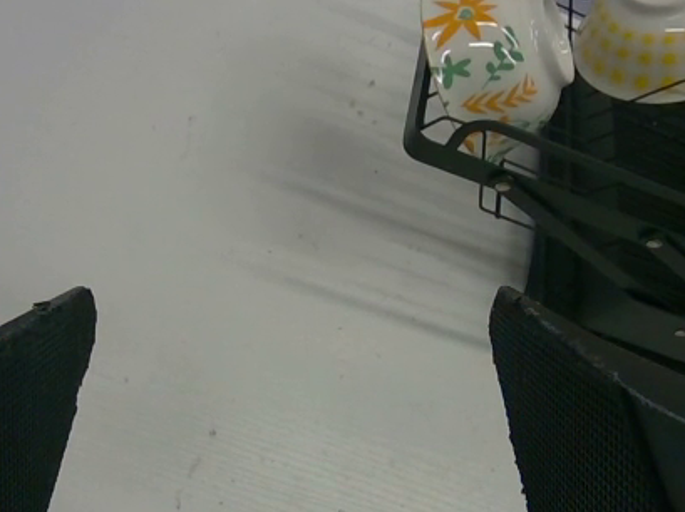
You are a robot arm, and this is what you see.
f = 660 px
Estimate how far the point at (180, 24) lies from the point at (448, 54) in the physical scene. I need it in cm. Round it. Answer in JSON.
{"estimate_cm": 28}
Between the point at (283, 204) and the point at (645, 263), which is at greater depth? Answer in JSON.
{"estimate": "point at (283, 204)"}
Quick one: the point at (61, 204) nearer the lens than the point at (448, 54)? Answer in JSON.
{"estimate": false}
What's the straight distance from the point at (283, 204) over to the point at (61, 204) (cm)? Round it. Answer in JSON.
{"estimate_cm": 15}
Not the pixel distance, the real one: how far is the point at (645, 263) from the point at (99, 86) (cm)? Round it. Answer in JSON.
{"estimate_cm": 39}
Estimate the distance between the camera and the point at (247, 302). I need it in cm. Round it. Answer in JSON.
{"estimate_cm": 44}
please estimate depth for the point at (99, 86)
I need it in cm. Round it. Answer in JSON.
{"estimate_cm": 47}
What is the depth value of the point at (180, 24) (cm)? Round it. Answer in JSON.
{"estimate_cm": 52}
